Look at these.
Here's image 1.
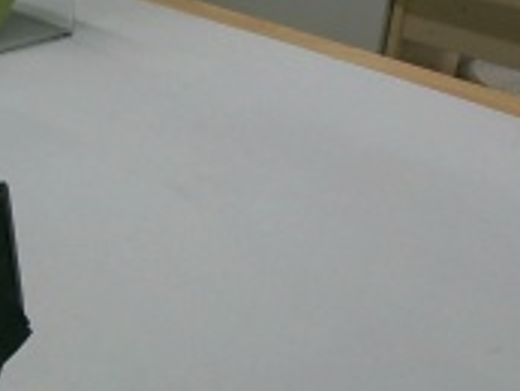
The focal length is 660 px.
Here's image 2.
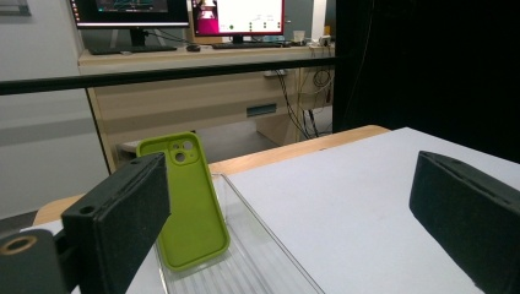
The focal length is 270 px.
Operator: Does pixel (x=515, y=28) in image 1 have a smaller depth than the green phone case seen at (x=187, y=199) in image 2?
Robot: no
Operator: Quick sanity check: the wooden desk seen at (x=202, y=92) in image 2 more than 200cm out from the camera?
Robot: no
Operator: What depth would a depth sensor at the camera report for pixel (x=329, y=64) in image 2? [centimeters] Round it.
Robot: 142cm
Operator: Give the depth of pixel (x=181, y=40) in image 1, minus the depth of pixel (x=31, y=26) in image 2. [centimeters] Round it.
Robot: -53cm
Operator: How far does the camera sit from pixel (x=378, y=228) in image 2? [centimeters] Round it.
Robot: 35cm
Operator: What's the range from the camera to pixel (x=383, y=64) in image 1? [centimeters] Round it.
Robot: 54cm
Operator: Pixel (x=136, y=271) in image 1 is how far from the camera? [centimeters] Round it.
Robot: 25cm
